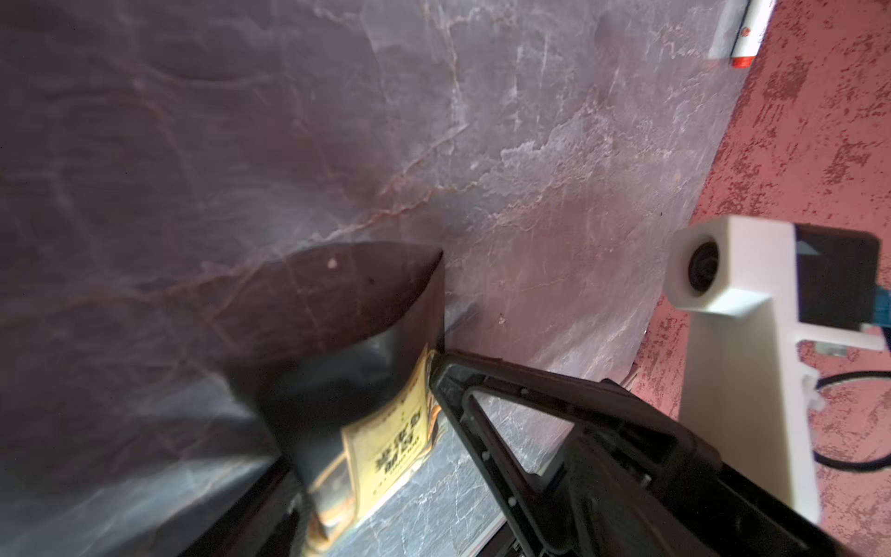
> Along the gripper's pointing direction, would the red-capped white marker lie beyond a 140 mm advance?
Yes
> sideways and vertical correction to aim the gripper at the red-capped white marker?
Right 258 mm / up 128 mm
